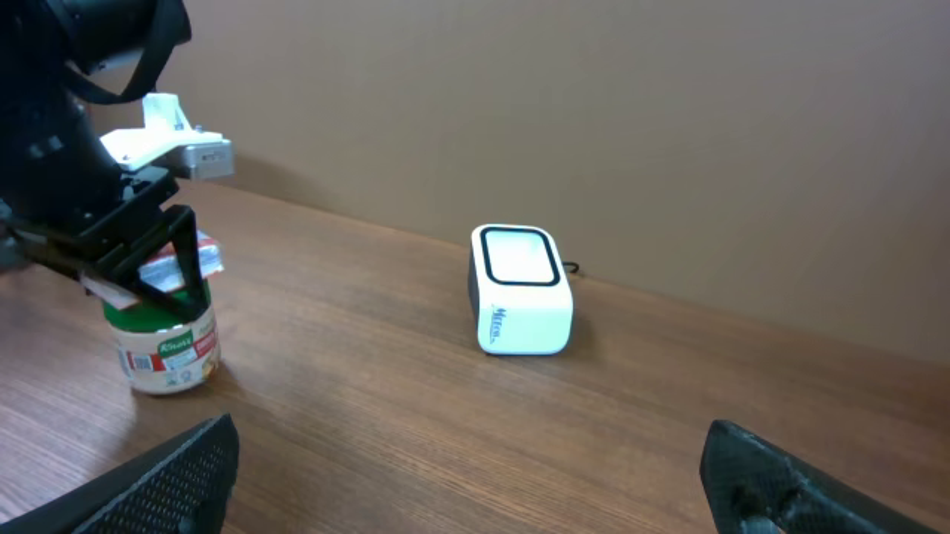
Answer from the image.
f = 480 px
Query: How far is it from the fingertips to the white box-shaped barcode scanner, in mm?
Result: 355 mm away.
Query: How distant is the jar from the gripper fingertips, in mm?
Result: Around 323 mm to the jar.
